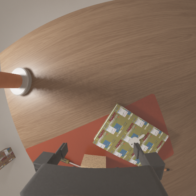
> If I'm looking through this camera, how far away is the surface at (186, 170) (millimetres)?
Estimated at 326 mm.
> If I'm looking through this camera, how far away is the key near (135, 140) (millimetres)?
Estimated at 299 mm.
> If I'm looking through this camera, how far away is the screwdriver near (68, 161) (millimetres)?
Estimated at 337 mm.
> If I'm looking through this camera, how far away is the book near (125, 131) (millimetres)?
Estimated at 303 mm.
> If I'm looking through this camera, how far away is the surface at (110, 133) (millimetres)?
Estimated at 306 mm.
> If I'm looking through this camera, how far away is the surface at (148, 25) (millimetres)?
Estimated at 310 mm.
